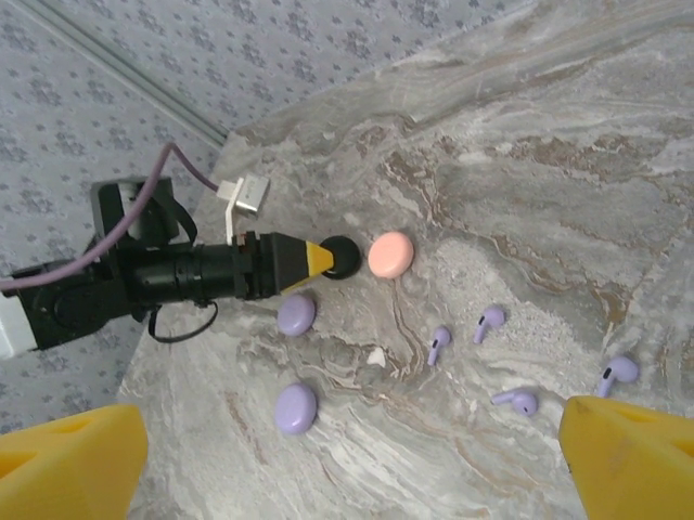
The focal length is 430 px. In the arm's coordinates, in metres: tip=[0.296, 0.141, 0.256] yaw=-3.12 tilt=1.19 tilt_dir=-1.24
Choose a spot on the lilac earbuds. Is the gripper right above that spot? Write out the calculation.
Lilac earbuds: pixel (489, 322)
Where the gripper would land: (604, 506)
Error right in the picture ≈ -0.038 m
Error up in the picture ≈ 0.128 m
Picture right, in the arm's axes = (cos(yaw), sin(yaw)) = (cos(-3.12), sin(-3.12)) = (-1.000, -0.022)
Picture up, in the arm's axes = (-sin(yaw), cos(yaw)) = (0.022, -1.000)
Move = error right × picture right + error up × picture up = -0.038 × (-1.000, -0.022) + 0.128 × (0.022, -1.000) = (0.041, -0.127) m
Goal = tip + move = (0.296, 0.141) + (0.041, -0.127) = (0.337, 0.014) m
Distance to move = √(0.041² + (-0.127)²) = 0.133 m
Lined up (within 0.02 m)? 0.133 ≥ 0.02, so no
